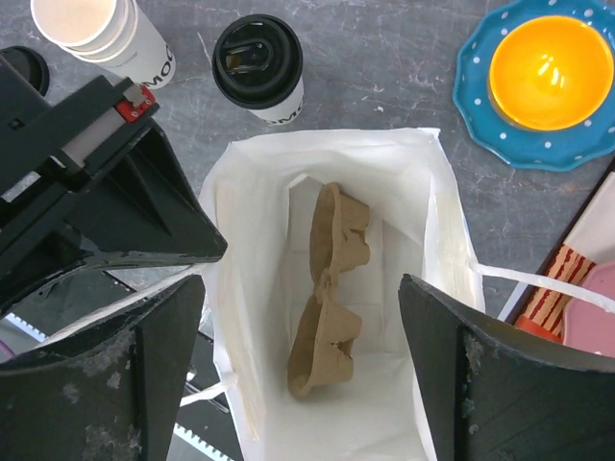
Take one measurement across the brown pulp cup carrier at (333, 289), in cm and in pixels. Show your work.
Real size ≈ 17.9 cm
Edge pixels: (317, 385), (349, 197)
Size in pixels = √((349 − 317)² + (385 − 197)²) = 191 px
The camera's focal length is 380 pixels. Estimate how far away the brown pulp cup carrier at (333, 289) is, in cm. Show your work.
Depth = focal length × real size ÷ size in pixels = 380 × 17.9 ÷ 191 = 35.6 cm
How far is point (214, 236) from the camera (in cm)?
20.5
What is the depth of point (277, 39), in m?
0.347
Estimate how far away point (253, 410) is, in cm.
21.3
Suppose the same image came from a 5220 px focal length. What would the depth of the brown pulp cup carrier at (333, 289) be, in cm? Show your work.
Depth = focal length × real size ÷ size in pixels = 5220 × 17.9 ÷ 191 = 489.2 cm
